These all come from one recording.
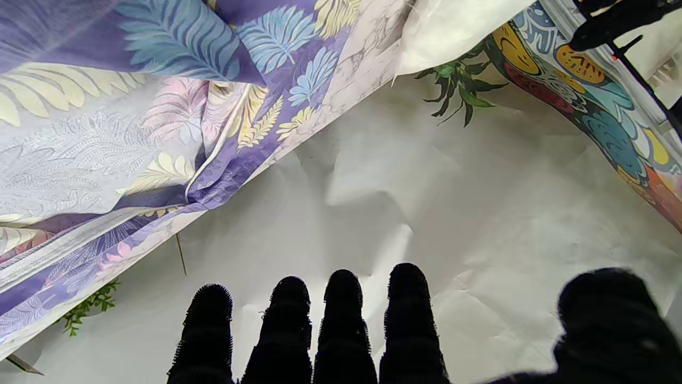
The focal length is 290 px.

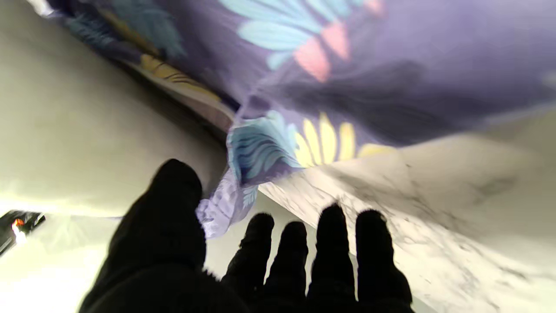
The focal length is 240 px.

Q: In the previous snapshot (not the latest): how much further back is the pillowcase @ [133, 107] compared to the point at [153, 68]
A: Approximately 1.3 inches
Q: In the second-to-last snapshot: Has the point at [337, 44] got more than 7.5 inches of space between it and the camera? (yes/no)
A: Yes
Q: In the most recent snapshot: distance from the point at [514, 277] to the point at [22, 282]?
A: Approximately 40.7 inches
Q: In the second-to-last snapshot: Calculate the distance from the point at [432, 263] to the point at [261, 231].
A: Approximately 18.5 inches
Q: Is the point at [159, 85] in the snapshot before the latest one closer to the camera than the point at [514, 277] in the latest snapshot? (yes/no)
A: No
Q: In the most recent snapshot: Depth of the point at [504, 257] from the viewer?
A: Approximately 4.7 inches
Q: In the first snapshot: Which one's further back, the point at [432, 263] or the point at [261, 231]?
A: The point at [432, 263]
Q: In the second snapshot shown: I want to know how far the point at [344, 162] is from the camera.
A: Approximately 5.9 inches
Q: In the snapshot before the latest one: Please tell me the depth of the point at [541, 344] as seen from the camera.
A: Approximately 28.4 inches
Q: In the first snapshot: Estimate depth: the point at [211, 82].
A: Approximately 8.3 inches
